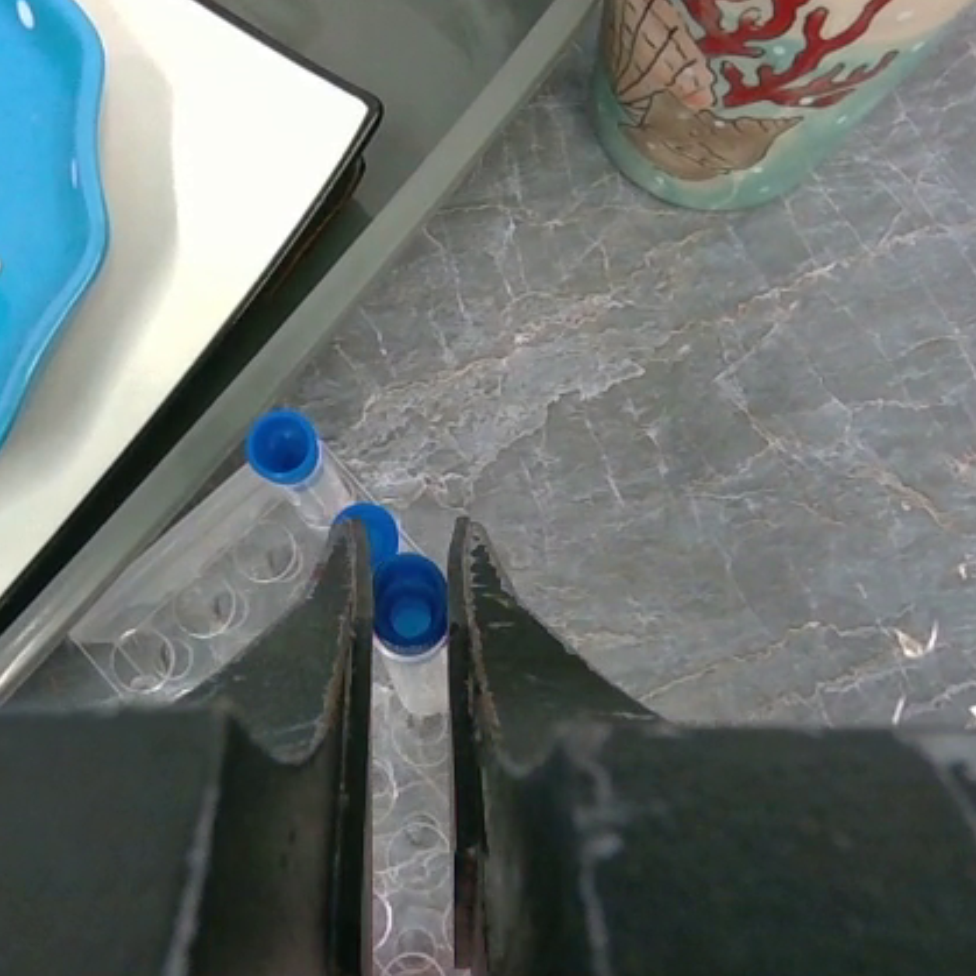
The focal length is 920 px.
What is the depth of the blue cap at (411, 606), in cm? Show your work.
Physical span ~ 1.4 cm
Opposite edges: (411, 553), (411, 653)
Span in the image = 653 - 553 = 100 px
Depth = focal length * physical span / span in the image = 920 * 1.4 / 100 = 12.9 cm
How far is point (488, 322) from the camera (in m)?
0.268
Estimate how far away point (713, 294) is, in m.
0.270
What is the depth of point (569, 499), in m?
0.255
